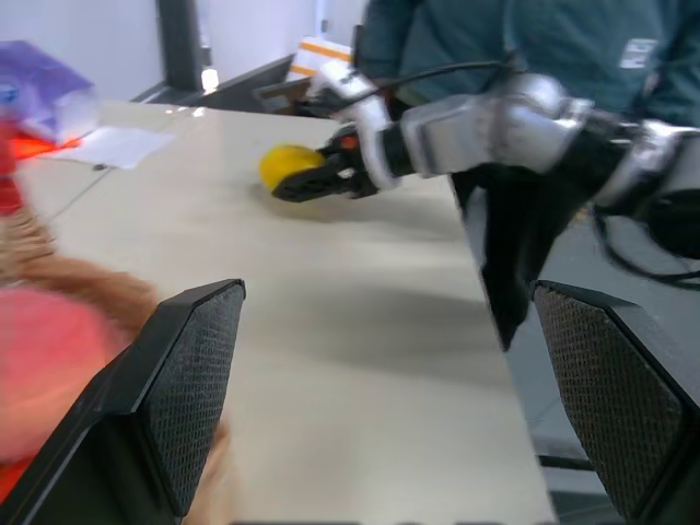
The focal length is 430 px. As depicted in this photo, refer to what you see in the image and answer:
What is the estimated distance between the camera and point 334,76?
396 mm

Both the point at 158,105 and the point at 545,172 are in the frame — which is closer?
the point at 545,172

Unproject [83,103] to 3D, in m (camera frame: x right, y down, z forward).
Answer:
(-0.328, -0.199, 0.530)

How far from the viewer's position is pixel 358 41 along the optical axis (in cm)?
85.4

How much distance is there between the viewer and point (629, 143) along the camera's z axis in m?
0.30

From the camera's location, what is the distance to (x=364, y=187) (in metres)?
0.41

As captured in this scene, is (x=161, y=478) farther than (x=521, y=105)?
No

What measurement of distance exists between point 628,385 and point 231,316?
7.6cm

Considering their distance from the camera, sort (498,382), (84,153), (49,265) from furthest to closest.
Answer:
(84,153) > (498,382) > (49,265)

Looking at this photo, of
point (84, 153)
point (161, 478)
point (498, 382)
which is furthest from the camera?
point (84, 153)

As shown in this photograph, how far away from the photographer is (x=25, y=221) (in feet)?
0.65

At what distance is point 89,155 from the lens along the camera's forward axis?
1.750 ft

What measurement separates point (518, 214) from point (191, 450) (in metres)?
0.86

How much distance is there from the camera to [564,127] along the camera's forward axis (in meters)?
0.31

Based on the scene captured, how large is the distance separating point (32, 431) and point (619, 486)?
0.19 meters

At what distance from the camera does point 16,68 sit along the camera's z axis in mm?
514

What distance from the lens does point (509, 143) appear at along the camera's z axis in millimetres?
328

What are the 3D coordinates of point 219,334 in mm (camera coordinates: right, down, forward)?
(-26, 14, 87)

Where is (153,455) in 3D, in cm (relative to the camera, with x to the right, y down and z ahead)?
(-2.8, 2.8, 6.2)

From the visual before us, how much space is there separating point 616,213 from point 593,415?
0.30m

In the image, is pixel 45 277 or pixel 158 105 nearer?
pixel 45 277

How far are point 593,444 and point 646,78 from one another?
91.5 centimetres
